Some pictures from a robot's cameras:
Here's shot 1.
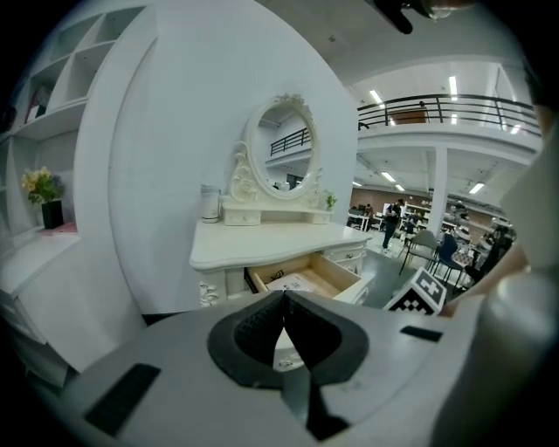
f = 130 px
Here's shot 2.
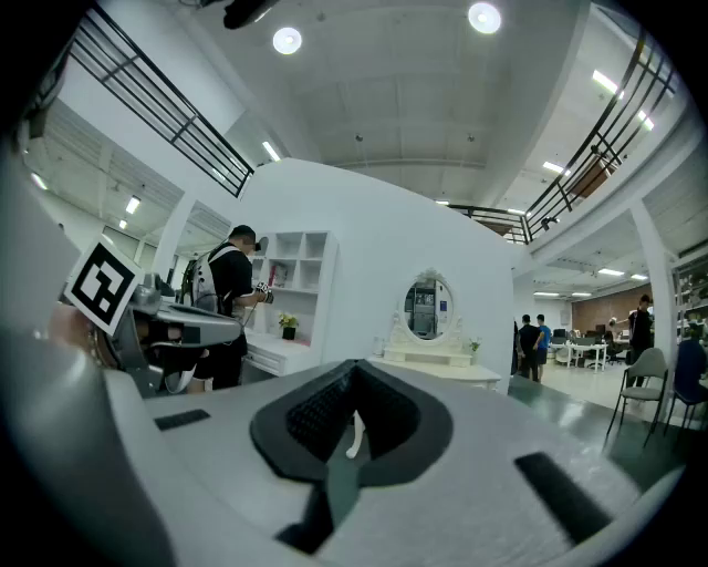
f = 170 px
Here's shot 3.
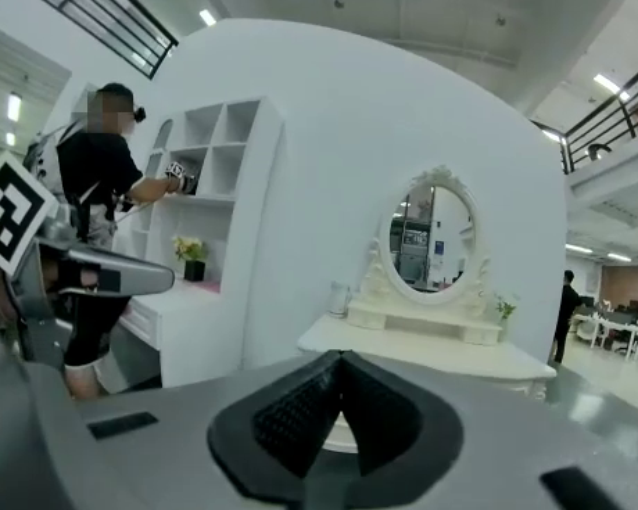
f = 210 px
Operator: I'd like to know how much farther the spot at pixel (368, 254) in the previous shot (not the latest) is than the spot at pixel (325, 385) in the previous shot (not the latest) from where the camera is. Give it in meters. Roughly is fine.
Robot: 1.65 metres.
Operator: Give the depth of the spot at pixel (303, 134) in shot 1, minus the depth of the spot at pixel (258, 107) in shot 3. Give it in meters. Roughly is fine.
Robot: -0.18 metres.
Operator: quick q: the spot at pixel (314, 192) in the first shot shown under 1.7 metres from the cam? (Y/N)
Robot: Y.
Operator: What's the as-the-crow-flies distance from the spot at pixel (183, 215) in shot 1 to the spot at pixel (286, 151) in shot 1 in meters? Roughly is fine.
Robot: 0.73 metres.
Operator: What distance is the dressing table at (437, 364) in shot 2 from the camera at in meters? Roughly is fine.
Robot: 1.21 metres.
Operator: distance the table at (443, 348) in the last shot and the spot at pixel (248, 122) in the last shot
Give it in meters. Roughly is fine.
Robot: 1.62 metres.
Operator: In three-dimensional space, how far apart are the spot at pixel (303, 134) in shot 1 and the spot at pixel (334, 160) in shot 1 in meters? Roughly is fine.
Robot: 0.36 metres.
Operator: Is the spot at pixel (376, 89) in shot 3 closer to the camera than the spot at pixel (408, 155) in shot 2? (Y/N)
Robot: Y.
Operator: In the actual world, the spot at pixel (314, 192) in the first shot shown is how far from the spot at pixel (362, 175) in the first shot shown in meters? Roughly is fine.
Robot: 4.84 metres.
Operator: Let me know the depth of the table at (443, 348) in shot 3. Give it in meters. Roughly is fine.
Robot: 0.72 metres.
